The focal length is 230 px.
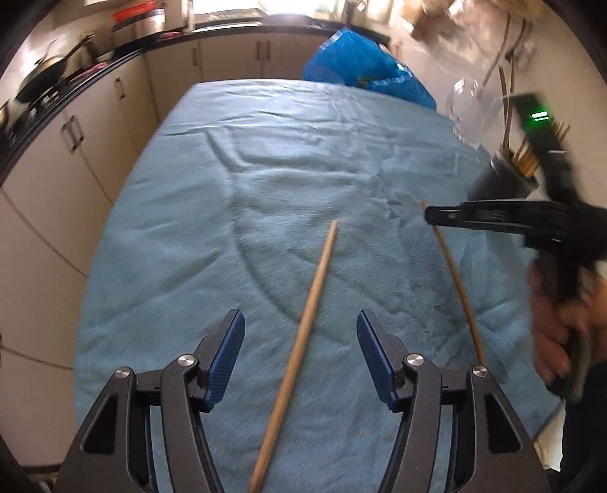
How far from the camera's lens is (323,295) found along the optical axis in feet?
0.577

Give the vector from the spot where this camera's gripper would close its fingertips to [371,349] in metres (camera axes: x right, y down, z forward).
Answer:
(0.030, 0.006, -0.041)

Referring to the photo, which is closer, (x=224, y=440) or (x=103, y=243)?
(x=224, y=440)

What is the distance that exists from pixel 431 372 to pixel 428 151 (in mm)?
374

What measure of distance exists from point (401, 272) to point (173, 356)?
200 mm

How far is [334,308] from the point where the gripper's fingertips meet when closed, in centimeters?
5.0

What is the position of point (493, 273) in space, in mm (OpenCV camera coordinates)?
(235, 25, 212)

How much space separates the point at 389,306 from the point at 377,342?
10.1 centimetres

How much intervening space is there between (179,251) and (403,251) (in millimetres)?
203

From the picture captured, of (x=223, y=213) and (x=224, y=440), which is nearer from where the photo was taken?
(x=224, y=440)

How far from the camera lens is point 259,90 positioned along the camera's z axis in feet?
1.174

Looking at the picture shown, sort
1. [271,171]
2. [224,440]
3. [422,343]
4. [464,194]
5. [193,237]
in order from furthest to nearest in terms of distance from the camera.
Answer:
1. [464,194]
2. [271,171]
3. [193,237]
4. [422,343]
5. [224,440]

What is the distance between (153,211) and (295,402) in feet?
0.689

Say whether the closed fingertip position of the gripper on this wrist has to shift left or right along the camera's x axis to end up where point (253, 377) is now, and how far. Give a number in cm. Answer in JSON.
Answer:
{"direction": "left", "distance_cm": 3.2}

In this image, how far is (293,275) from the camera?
18.2 cm

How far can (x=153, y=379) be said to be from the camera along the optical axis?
66 millimetres

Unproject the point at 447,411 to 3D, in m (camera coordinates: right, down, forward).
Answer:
(0.123, 0.133, 0.132)

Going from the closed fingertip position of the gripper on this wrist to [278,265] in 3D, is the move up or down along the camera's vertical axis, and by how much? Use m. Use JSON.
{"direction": "up", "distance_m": 0.025}

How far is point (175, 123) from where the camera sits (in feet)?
0.916

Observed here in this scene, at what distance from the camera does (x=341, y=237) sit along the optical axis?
0.674 feet

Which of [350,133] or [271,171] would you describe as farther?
[350,133]

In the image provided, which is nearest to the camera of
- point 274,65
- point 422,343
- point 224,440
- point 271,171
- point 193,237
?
point 224,440

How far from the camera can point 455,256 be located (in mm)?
216

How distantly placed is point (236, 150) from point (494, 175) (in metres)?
0.337

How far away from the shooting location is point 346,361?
0.500ft

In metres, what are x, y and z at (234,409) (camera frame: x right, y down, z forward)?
(-0.045, 0.104, 0.125)

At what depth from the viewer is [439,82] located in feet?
2.022
